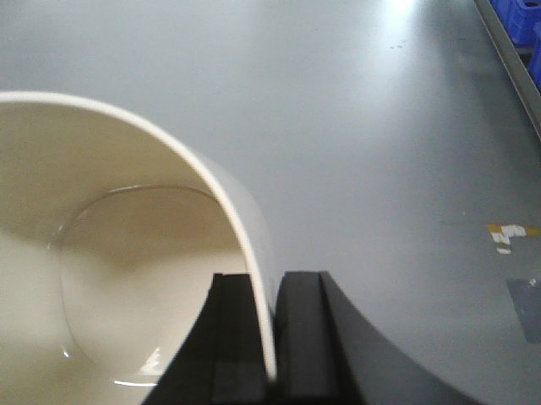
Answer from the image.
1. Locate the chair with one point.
Not in frame
